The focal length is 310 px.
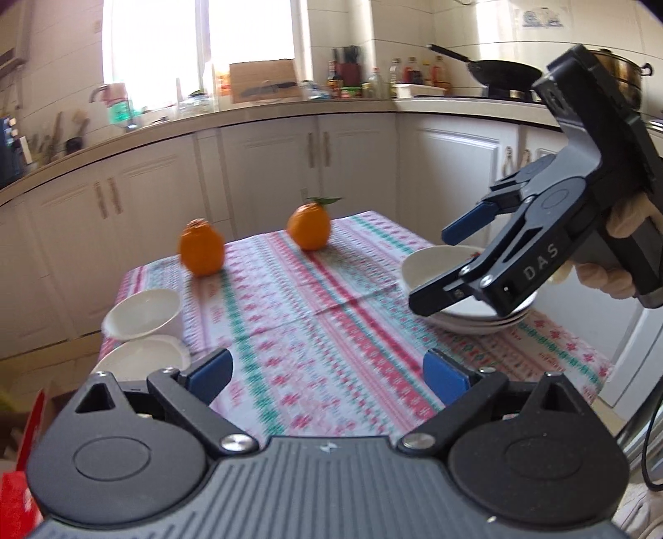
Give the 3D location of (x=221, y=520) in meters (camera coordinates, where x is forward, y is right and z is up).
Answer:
(0.034, -0.016, -0.037)

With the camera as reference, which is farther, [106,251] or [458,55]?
[106,251]

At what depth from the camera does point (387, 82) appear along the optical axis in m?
1.311

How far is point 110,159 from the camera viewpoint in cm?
83.4

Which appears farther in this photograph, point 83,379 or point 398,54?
point 398,54

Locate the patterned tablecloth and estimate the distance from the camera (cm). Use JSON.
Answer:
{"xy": [311, 311], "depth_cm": 39.3}

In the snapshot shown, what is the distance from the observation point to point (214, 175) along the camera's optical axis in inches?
40.82

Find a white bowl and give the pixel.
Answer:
(435, 265)

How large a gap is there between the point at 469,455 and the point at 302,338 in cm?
30.7

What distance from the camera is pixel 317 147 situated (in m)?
1.144

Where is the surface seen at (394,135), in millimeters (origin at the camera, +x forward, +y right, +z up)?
(1241, 294, 634)

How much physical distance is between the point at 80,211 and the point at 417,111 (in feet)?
4.369

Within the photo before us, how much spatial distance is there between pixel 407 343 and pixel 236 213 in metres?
0.978

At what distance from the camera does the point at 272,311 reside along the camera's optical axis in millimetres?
396

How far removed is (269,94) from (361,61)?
1.766ft

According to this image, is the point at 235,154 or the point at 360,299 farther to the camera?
the point at 235,154

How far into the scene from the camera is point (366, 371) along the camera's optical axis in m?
0.298

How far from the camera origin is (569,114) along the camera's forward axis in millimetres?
118

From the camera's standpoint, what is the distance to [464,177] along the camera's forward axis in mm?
967
